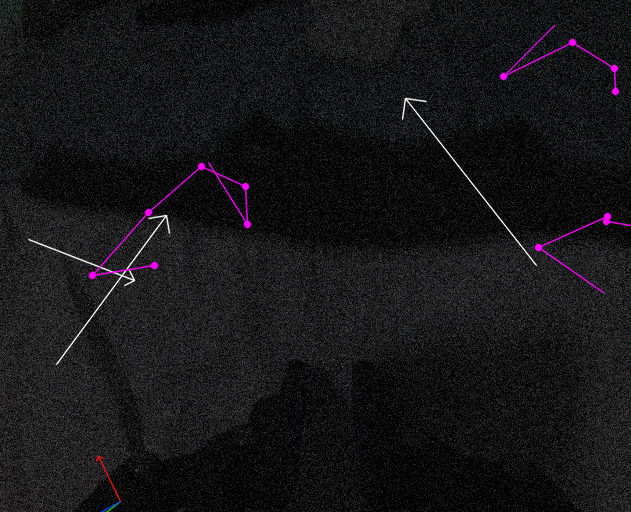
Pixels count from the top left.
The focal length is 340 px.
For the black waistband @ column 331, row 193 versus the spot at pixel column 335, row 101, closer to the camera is the black waistband @ column 331, row 193.
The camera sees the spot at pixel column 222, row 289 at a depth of 14.4 centimeters.
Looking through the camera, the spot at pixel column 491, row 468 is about 6.9 centimeters away.
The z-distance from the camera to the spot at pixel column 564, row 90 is 19.4 centimeters.
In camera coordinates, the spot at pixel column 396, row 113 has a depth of 20.2 centimeters.
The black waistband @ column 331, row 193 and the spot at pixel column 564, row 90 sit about 22.0 centimeters from each other.
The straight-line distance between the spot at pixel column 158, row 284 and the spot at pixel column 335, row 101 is 16.0 centimeters.
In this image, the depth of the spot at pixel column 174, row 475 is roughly 6.6 centimeters.
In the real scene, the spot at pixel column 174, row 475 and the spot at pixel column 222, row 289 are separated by 8.7 centimeters, point to point.
